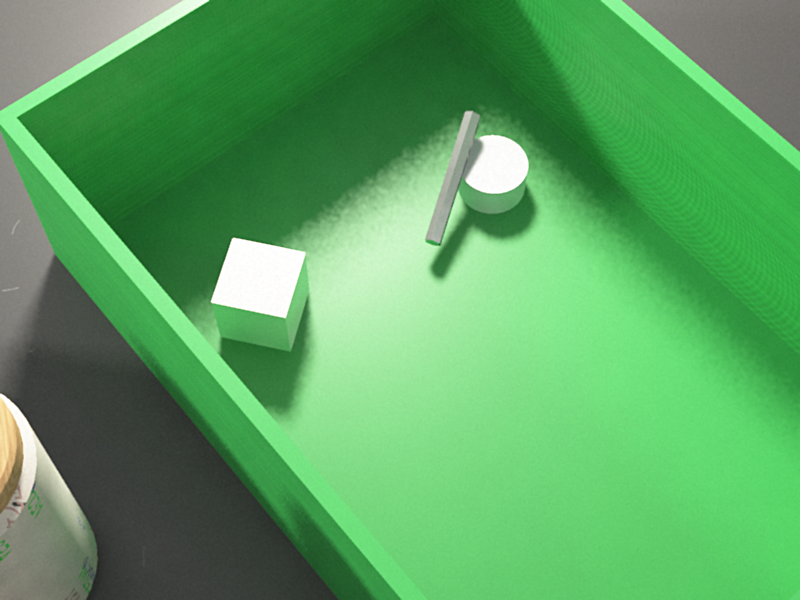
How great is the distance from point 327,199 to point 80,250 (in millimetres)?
145

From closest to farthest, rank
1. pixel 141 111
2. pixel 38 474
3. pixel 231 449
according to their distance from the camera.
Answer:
pixel 38 474 → pixel 231 449 → pixel 141 111

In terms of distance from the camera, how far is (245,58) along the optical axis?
0.678 meters

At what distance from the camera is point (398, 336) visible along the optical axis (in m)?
0.673

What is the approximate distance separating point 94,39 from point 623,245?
322 mm

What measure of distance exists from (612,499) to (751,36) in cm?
29.8

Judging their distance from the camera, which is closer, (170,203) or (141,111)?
(141,111)

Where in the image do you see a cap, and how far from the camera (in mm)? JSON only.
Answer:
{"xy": [494, 175], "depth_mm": 695}

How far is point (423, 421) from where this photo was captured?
0.651 metres

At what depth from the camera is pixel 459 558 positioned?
61.9 cm

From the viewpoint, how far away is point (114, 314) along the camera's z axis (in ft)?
2.146

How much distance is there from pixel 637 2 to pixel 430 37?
0.124m

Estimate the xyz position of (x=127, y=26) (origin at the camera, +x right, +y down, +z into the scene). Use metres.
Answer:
(-0.157, -0.157, 0.772)

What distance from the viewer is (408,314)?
26.74 inches

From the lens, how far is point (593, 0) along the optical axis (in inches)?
24.84

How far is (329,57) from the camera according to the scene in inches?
28.71

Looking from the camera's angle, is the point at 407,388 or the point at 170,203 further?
the point at 170,203

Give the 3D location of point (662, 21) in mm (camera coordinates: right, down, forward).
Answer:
(151, -161, 774)
